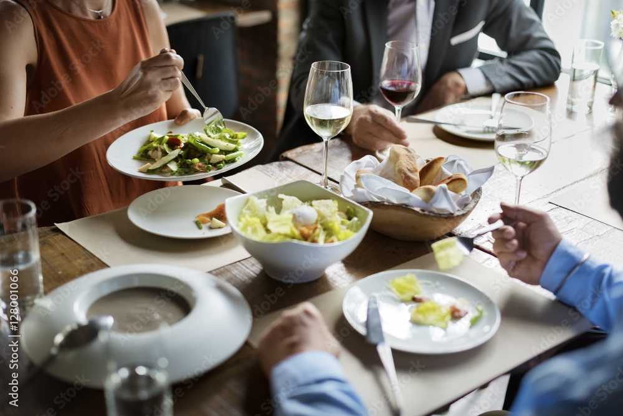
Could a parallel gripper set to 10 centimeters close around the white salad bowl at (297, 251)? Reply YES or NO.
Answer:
NO
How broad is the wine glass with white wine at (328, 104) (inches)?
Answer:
3.2 inches
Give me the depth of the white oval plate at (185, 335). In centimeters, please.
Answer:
108.2 centimeters
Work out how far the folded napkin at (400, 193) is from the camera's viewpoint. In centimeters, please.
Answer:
133.8 centimeters
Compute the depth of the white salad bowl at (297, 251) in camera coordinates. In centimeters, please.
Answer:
119.6 centimeters
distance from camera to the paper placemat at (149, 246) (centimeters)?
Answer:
135.7 centimeters
